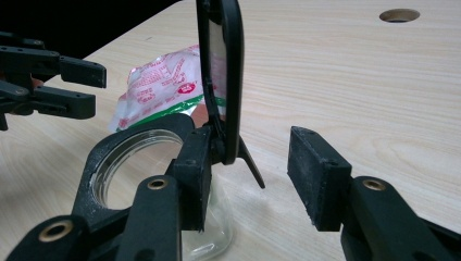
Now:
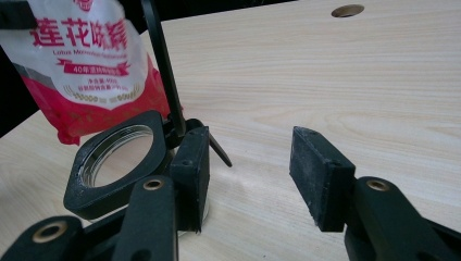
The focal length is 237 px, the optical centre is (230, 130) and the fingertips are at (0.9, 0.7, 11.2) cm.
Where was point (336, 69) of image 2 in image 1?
[386, 83]
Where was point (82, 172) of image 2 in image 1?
[94, 181]
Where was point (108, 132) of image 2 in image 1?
[128, 133]
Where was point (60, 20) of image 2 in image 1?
out of view
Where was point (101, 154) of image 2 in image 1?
[115, 160]
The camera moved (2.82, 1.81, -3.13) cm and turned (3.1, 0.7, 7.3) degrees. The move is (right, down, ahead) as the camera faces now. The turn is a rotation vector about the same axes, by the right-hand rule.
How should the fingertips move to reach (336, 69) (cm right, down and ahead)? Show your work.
In image 1: (386, 83)
Lens distortion: small
Corrected for the turn = (386, 83) rotated by (-3.1, -0.7, -7.3) degrees = (374, 78)
Shift in x = 374 - 336 = 38 px
Pixels from centre = 374 - 230 = 144 px
Depth = (focal length × move right - pixels from centre × move ahead) / shift = (237 × 2.82 - 144 × (-3.13)) / 38 = (668.34 - (-450.72)) / 38 = 1119.06 / 38 = 29.4 cm
Right of the camera ≈ 13.3 cm
Down from the camera ≈ -7.7 cm
From the fingertips = (right, down, depth) - fingertips = (13.3, -7.7, 29.4) - (0.9, 0.7, 11.2) = (12.4, -8.4, 18.2) cm
Between the fingers? no
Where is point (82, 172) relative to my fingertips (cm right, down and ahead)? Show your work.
In image 1: (94, 181)
Lens distortion: small
Corrected for the turn = (94, 181) rotated by (-3.1, -0.7, -7.3) degrees = (97, 213)
Shift in y = 213 - 172 = 41 px
Pixels from centre = 213 - 130 = 83 px
Depth = (focal length × move down - pixels from centre × move ahead) / shift = (237 × 1.81 - 83 × (-3.13)) / 41 = (428.97 - (-259.79)) / 41 = 688.76 / 41 = 16.8 cm
Right of the camera = (x - centre x) × depth / focal length = (82 - 230) × 16.8 / 237 = -10.5 cm
Down from the camera = (y - centre y) × depth / focal length = (172 - 130) × 16.8 / 237 = 3.0 cm
From the fingertips = (right, down, depth) - fingertips = (-10.5, 3.0, 16.8) - (0.9, 0.7, 11.2) = (-11.4, 2.3, 5.6) cm
Between the fingers? no
